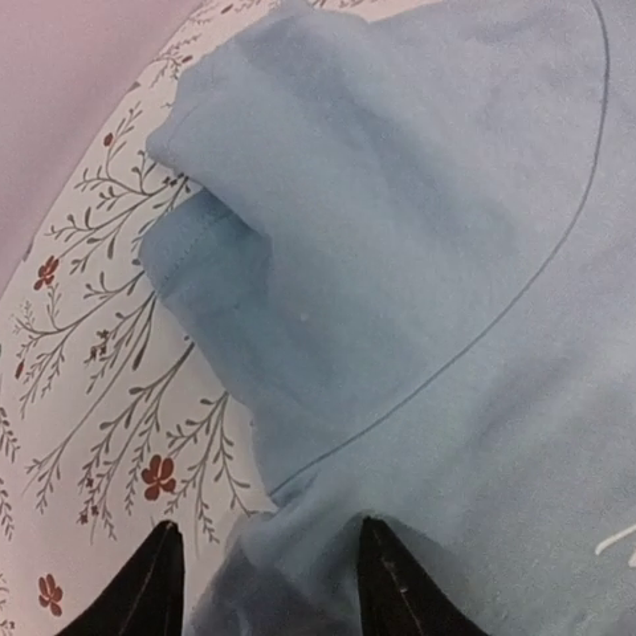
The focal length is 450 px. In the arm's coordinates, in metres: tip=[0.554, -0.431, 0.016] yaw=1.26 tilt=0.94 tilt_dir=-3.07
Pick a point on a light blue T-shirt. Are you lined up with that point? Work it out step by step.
Light blue T-shirt: pixel (431, 261)
Where the gripper would land if lowered straight down: (298, 535)
Error right in the image ≈ 0.040 m
Error up in the image ≈ 0.068 m
Image right, in the arm's axes = (cos(yaw), sin(yaw)) = (cos(1.26), sin(1.26)) = (0.306, 0.952)
Image up, in the arm's axes = (-sin(yaw), cos(yaw)) = (-0.952, 0.306)
Move = error right × image right + error up × image up = 0.040 × (0.306, 0.952) + 0.068 × (-0.952, 0.306) = (-0.052, 0.059) m
Goal = tip + move = (0.554, -0.431) + (-0.052, 0.059) = (0.502, -0.372) m
Distance to move = √((-0.052)² + 0.059²) = 0.079 m
Lined up (within 0.02 m)? 0.079 ≥ 0.02, so no
